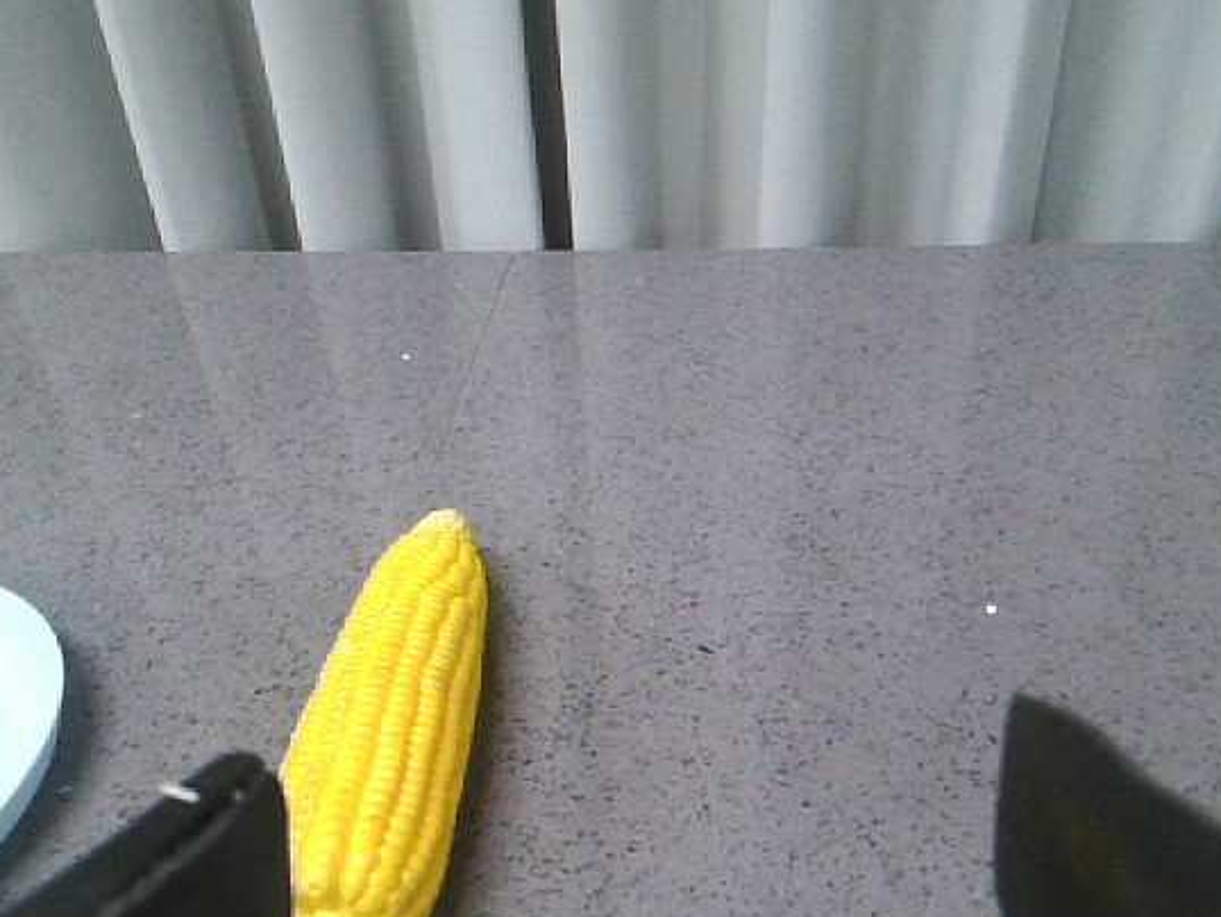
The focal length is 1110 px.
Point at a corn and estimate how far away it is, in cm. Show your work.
Pixel: (375, 761)
Opposite edges: (299, 723), (466, 756)
Size in the image = sqrt((466 - 299)^2 + (756 - 723)^2) = 170 px
Physical size: about 4.8 cm
Distance = focal length * physical size / size in the image = 1110 * 4.8 / 170 = 31.3 cm
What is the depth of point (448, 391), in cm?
55.5
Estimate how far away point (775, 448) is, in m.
0.501
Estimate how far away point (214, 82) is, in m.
0.674
